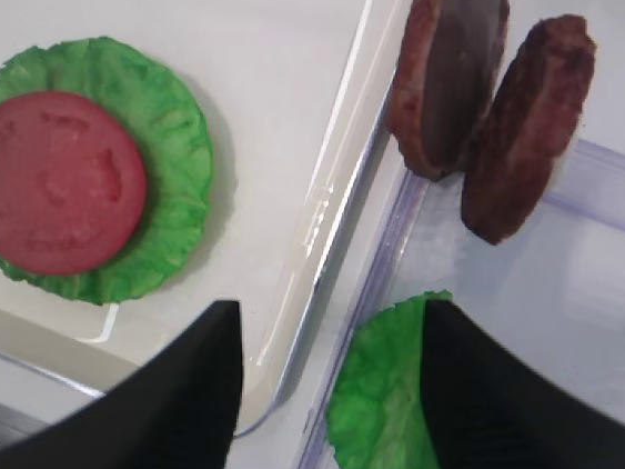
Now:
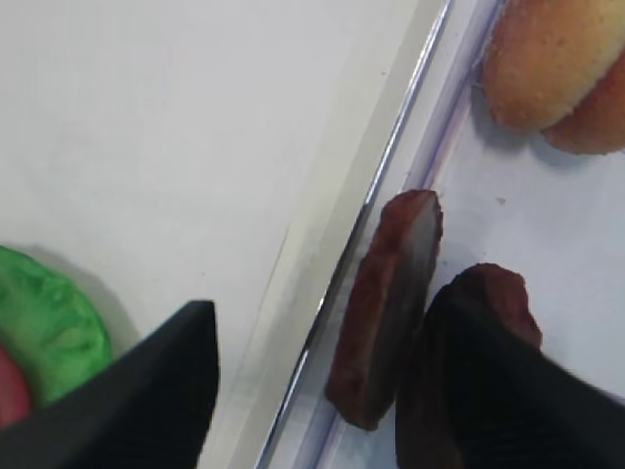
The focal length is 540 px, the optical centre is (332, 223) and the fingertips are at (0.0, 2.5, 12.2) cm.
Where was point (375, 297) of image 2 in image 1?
[429, 17]
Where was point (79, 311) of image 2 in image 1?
[178, 95]
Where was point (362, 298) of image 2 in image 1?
[417, 22]
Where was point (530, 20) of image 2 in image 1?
out of view
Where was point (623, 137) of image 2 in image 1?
out of view
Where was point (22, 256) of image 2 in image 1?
[129, 48]
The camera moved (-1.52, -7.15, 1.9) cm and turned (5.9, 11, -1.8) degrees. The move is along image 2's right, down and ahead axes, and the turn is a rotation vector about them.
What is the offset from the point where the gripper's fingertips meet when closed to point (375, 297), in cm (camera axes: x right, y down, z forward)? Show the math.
Same point in image 1: (429, 17)
Lens distortion: small
With the camera's turn undone = (429, 17) rotated by (-5.9, -11, 1.8) degrees = (328, 83)
Parallax in y = 83 - 297 = -214 px
Pixels from centre = 83 - 223 = -140 px
Depth = (focal length * move down - pixels from centre * move ahead) / parallax = (540 * (-7.15) - (-140) * 1.9) / (-214) = (-3861 - (-266)) / (-214) = -3595 / (-214) = 16.8 cm
Right of the camera = (x - centre x) * depth / focal length = (375 - 332) * 16.8 / 540 = 1.3 cm
Down from the camera = (y - centre y) * depth / focal length = (297 - 223) * 16.8 / 540 = 2.3 cm
Offset = (right, down, depth) - fingertips = (1.3, 2.3, 16.8) - (0.0, 2.5, 12.2) = (1.3, -0.2, 4.6) cm
Between the fingers? no
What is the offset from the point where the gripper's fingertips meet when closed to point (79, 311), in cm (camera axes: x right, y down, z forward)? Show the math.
Same point in image 1: (178, 95)
Lens distortion: small
With the camera's turn undone = (178, 95) rotated by (-5.9, -11, 1.8) degrees = (66, 139)
Parallax in y = 139 - 311 = -172 px
Pixels from centre = 139 - 223 = -84 px
Depth = (focal length * move down - pixels from centre * move ahead) / parallax = (540 * (-7.15) - (-84) * 1.9) / (-172) = (-3861 - (-159.6)) / (-172) = -3701.4 / (-172) = 21.5 cm
Right of the camera = (x - centre x) * depth / focal length = (79 - 332) * 21.5 / 540 = -10.1 cm
Down from the camera = (y - centre y) * depth / focal length = (311 - 223) * 21.5 / 540 = 3.5 cm
Offset = (right, down, depth) - fingertips = (-10.1, 3.5, 21.5) - (0.0, 2.5, 12.2) = (-10.1, 1.0, 9.3) cm
Between the fingers? no
